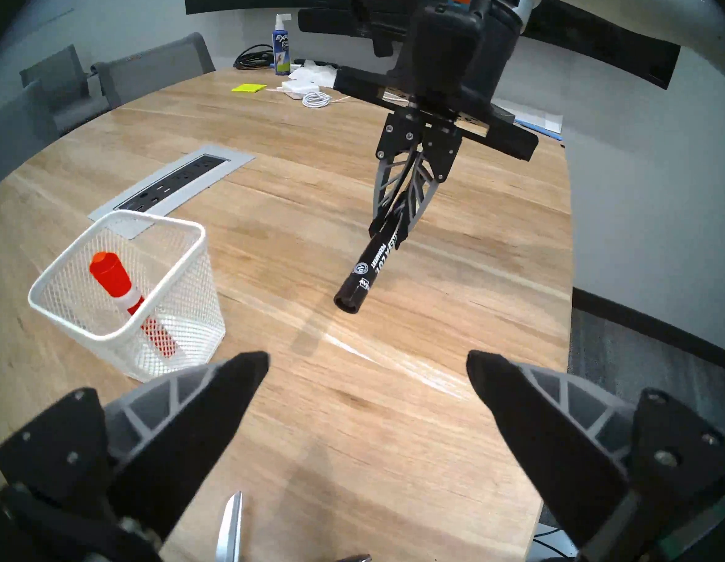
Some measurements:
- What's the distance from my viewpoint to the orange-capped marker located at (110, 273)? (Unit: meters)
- I'd estimate 0.157 meters.
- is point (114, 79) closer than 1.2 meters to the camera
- yes
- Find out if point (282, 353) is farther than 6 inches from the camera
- yes
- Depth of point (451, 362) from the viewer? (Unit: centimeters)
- The depth is 25.9 centimeters.
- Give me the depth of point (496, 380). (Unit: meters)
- It's about 0.093 meters away.
